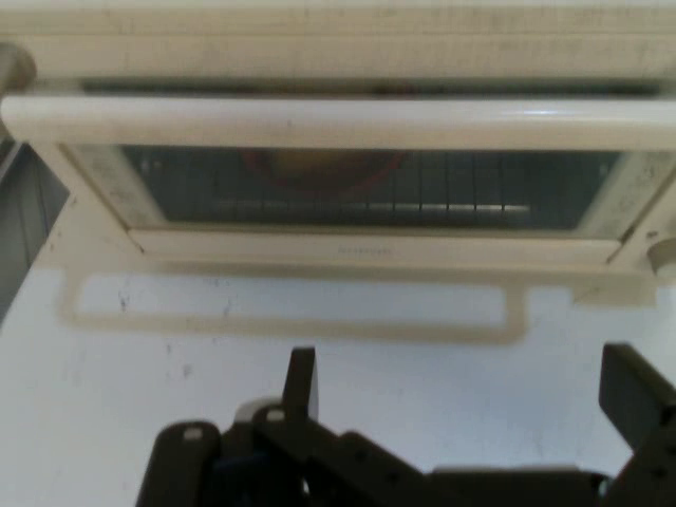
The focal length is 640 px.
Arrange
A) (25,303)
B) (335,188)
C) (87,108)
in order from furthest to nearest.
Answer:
(25,303), (335,188), (87,108)

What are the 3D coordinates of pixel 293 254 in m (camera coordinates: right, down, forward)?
(-0.039, 0.001, 0.538)

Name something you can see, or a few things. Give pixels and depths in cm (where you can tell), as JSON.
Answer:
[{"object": "door glass", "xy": [371, 191]}, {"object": "handle", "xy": [339, 123], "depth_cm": 29.8}]

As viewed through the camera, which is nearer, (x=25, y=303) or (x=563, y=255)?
(x=563, y=255)

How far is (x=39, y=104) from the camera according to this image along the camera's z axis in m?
0.310

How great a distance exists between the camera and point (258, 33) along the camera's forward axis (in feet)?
1.058

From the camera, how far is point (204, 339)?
559 mm

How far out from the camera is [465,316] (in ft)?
1.817

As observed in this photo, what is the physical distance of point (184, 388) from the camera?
1.777 feet

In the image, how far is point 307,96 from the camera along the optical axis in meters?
0.357

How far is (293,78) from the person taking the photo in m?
0.346

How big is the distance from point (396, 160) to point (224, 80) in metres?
0.163

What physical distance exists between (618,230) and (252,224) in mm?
278

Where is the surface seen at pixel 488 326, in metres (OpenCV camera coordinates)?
(0.128, 0.064, 0.548)

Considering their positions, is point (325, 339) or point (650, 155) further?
point (325, 339)

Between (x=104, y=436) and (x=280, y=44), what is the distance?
0.365 meters

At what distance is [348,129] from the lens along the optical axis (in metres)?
0.300

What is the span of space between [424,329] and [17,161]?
17.19 inches
